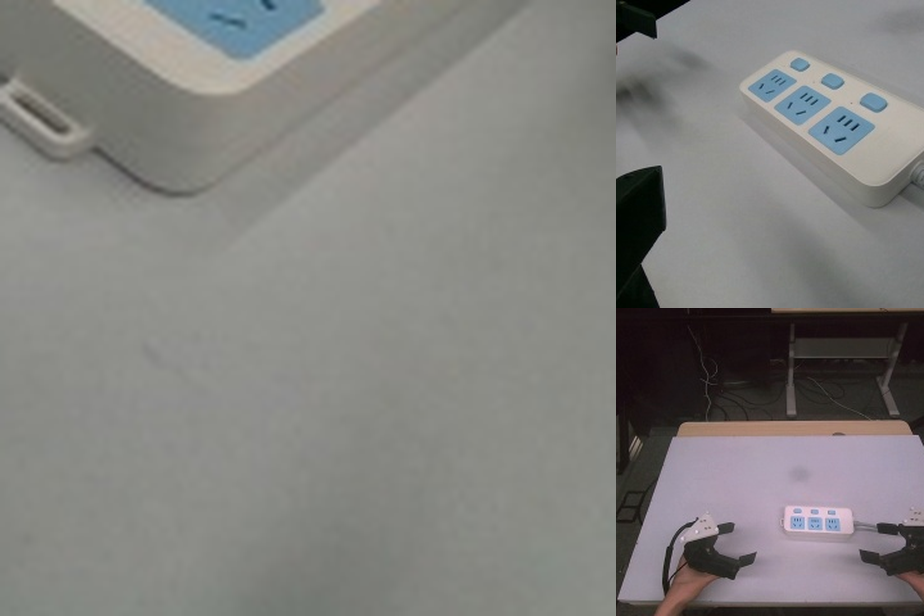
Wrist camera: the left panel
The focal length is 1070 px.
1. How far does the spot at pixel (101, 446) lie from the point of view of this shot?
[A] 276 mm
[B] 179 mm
[B]
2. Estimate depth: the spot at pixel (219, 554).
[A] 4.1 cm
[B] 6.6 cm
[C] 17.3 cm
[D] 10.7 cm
[C]
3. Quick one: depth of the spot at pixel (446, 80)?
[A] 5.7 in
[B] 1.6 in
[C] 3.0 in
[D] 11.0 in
[D]
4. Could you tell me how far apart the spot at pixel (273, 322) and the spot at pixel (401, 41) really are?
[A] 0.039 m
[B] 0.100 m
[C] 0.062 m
[B]
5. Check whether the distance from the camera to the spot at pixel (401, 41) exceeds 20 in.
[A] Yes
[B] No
[B]
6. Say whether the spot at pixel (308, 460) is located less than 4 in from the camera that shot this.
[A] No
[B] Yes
[A]
